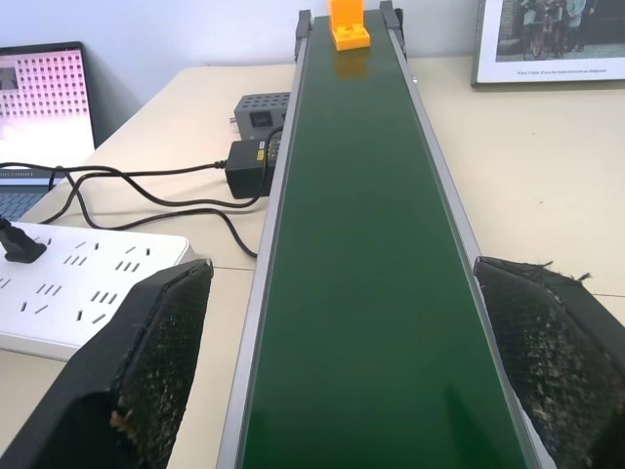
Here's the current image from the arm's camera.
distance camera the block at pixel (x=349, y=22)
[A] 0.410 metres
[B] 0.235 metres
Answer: A
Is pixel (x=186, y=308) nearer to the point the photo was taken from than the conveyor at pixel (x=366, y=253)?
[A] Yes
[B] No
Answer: A
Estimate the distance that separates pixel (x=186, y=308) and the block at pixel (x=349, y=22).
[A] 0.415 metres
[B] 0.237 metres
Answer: A
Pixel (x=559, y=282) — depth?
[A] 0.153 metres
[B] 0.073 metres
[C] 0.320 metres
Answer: B
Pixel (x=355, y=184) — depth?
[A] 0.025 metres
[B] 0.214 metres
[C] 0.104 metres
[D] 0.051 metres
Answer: B
